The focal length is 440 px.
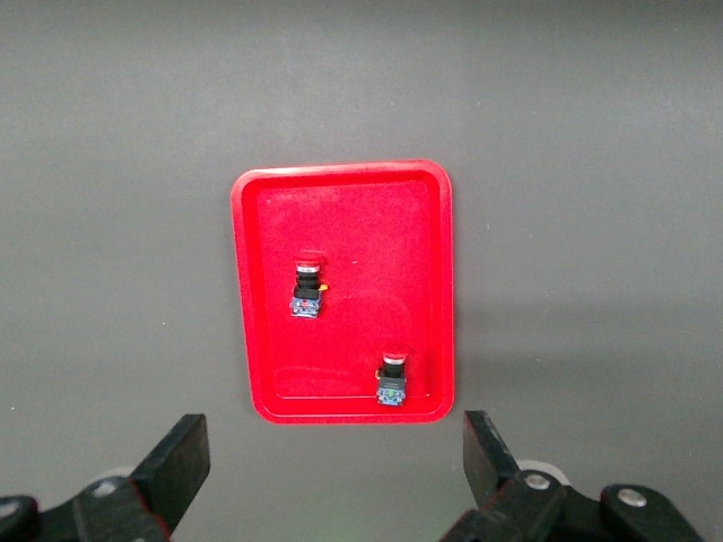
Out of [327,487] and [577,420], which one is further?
[327,487]

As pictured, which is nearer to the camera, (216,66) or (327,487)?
(216,66)

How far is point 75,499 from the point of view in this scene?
0.10 meters

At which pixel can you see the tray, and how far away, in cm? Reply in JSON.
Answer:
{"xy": [384, 216], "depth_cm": 54.9}

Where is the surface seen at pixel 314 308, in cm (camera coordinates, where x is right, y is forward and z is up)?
(-6.3, 54.9, -4.1)

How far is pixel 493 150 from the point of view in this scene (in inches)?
20.69

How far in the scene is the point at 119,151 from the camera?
1.828 feet

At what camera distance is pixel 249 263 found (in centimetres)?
55.2

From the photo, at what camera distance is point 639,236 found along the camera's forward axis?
1.746 ft

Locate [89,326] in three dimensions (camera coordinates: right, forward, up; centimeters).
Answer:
(-38.5, 60.7, -7.1)

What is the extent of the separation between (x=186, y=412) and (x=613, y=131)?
66.8 cm

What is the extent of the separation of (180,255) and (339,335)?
23.6 centimetres

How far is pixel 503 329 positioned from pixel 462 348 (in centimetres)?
5.8

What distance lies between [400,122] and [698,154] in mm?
352

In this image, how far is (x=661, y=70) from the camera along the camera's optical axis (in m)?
0.50

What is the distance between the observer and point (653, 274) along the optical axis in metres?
0.54

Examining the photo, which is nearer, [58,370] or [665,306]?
[665,306]

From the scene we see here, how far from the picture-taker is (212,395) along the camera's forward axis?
61.4 cm
